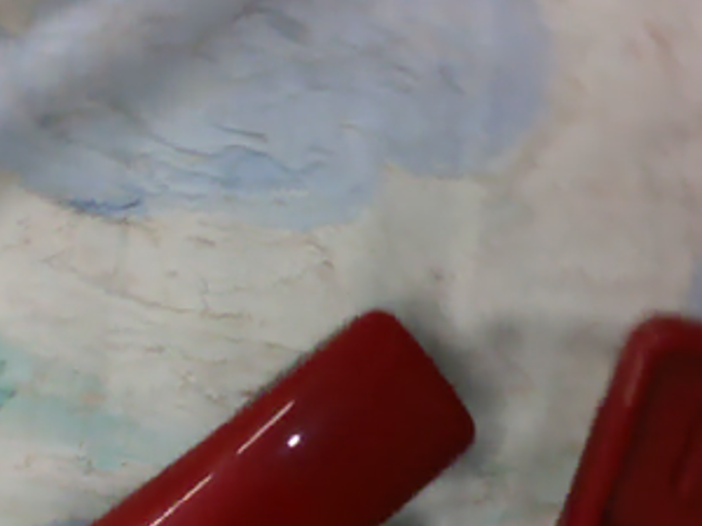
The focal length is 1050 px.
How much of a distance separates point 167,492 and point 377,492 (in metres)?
0.06

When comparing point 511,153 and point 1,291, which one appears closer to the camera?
point 1,291

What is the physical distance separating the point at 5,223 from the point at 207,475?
0.296 feet

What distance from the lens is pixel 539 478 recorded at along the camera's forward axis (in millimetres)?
317

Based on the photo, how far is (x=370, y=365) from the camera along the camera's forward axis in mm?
282

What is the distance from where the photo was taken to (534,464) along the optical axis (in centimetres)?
31.7

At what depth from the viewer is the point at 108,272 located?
0.29 m

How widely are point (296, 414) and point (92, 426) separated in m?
0.06

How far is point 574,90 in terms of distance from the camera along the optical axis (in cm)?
31.1

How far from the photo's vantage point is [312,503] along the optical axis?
275mm

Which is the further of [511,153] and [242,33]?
[511,153]

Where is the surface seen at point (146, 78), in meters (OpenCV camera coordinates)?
(-0.055, -0.050, 0.280)

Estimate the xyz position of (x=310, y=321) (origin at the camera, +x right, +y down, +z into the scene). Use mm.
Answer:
(-12, 17, 303)

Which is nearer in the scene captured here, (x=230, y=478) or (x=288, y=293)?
(x=230, y=478)

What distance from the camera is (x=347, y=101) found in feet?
0.98

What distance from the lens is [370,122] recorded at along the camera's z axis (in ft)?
0.99

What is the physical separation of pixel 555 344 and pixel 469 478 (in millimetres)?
46

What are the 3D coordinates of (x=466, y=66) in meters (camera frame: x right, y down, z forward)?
(0.032, -0.055, 0.305)

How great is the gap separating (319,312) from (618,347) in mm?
87

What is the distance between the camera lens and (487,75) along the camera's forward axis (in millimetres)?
306
